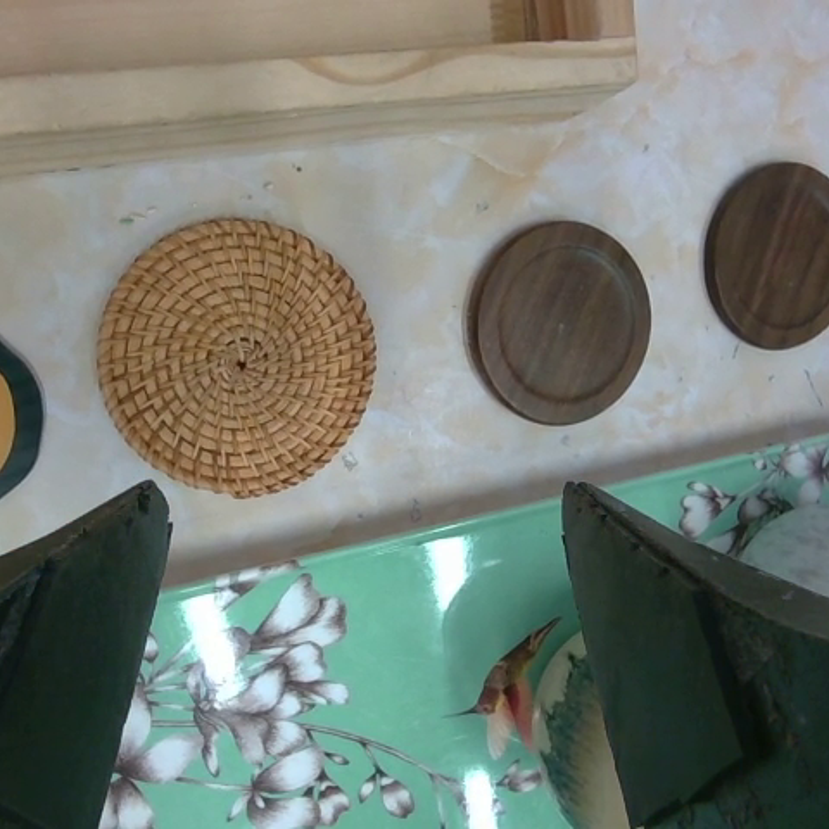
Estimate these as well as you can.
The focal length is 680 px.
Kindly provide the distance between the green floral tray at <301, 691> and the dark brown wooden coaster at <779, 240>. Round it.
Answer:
31 cm
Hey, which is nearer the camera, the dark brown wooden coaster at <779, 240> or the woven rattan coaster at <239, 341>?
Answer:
The woven rattan coaster
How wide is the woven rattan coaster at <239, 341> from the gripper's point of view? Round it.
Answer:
11 cm
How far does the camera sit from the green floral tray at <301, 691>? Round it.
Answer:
29 cm
